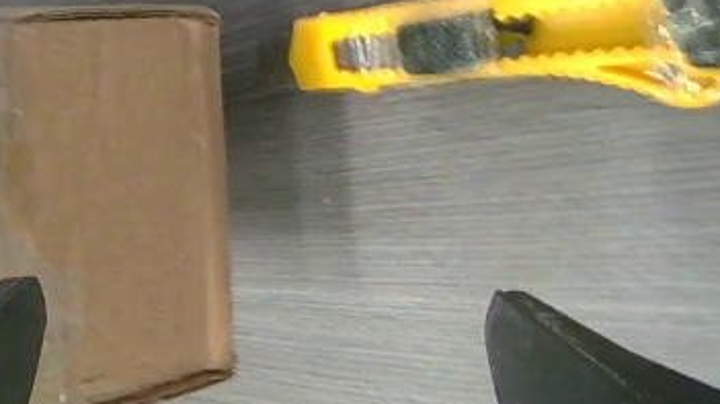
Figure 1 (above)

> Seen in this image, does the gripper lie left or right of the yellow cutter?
Left
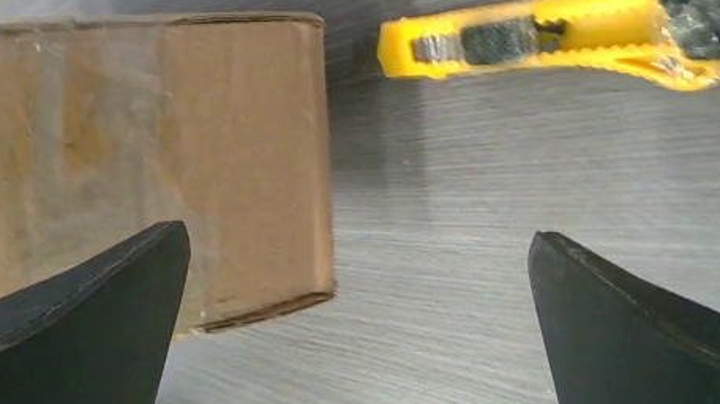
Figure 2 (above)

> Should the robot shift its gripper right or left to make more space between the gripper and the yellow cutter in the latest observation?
Left
